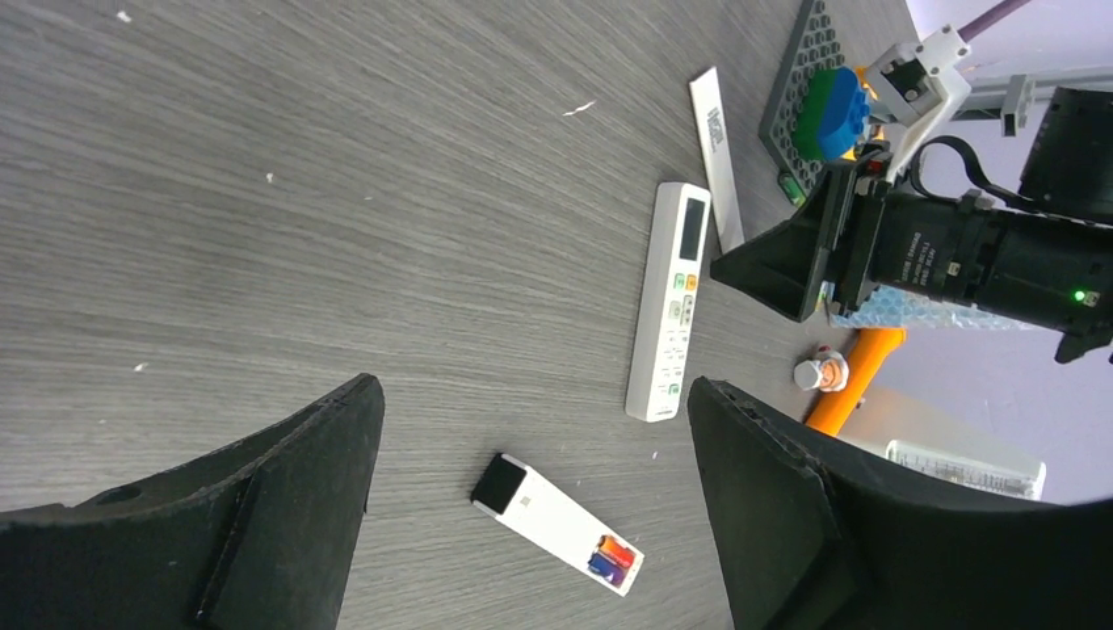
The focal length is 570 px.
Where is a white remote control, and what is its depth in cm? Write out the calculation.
Location: (666, 302)
Edge pixels: (649, 422), (685, 184)
Apparent span = √((685 − 649)² + (422 − 184)²) = 241 px
Physical span ≈ 14.8 cm
Distance from the camera = focal length × physical span ÷ apparent span = 570 × 14.8 ÷ 241 = 35.0 cm
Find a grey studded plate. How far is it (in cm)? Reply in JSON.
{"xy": [803, 79], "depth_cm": 45.2}
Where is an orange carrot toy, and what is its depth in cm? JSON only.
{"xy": [860, 374], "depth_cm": 63.4}
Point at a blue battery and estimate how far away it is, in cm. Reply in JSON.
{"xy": [604, 565], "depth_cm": 34.1}
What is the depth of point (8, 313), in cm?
15.2
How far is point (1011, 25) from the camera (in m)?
0.663
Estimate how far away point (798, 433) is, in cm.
10.0
